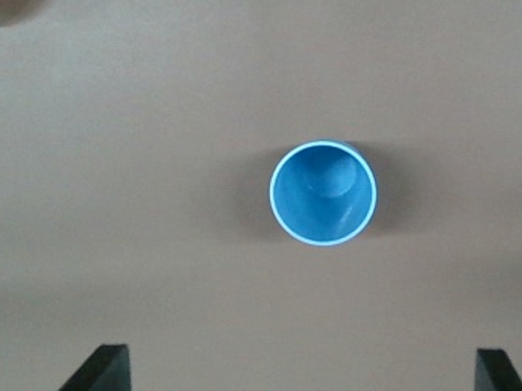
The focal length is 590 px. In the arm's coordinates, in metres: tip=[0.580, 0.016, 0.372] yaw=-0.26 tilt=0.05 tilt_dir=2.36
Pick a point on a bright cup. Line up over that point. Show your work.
Bright cup: pixel (323, 184)
Going straight down, the gripper lands at: (347, 176)
Gap right in the picture ≈ -0.022 m
Gap up in the picture ≈ -0.007 m
Picture right, in the arm's axes = (cos(yaw), sin(yaw)) = (cos(-0.26), sin(-0.26)) = (0.966, -0.257)
Picture up, in the arm's axes = (-sin(yaw), cos(yaw)) = (0.257, 0.966)
Move = gap right × picture right + gap up × picture up = -0.022 × (0.966, -0.257) + (-0.007) × (0.257, 0.966) = (-0.023, -0.001) m
Goal = tip + move = (0.580, 0.016) + (-0.023, -0.001) = (0.557, 0.015) m
Length of the move = √((-0.023)² + (-0.001)²) = 0.023 m
Lined up before the move (within 0.02 m)? 0.023 ≥ 0.02, so no
